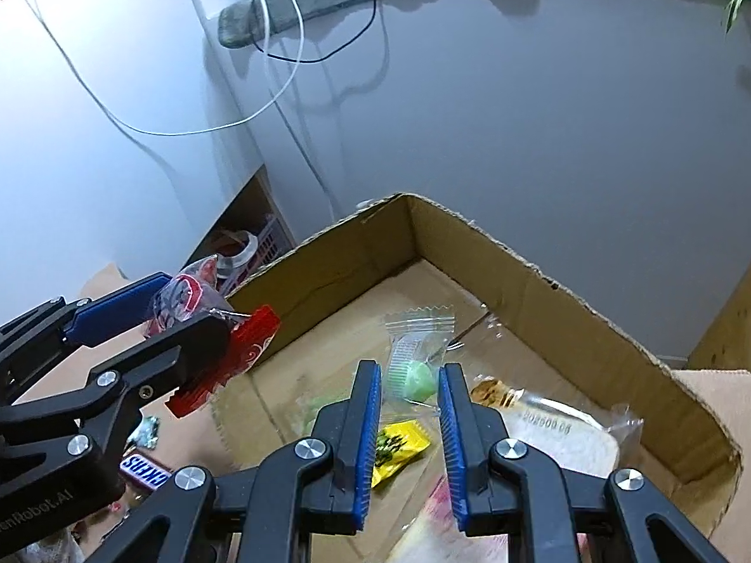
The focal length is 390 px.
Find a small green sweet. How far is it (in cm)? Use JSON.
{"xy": [421, 382], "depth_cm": 11.3}
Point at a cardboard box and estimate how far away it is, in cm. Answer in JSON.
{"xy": [403, 253], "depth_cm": 28.6}
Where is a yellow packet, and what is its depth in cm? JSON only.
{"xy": [403, 439], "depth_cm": 20.1}
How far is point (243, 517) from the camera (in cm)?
6.4
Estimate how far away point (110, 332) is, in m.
0.137
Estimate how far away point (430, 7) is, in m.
0.417
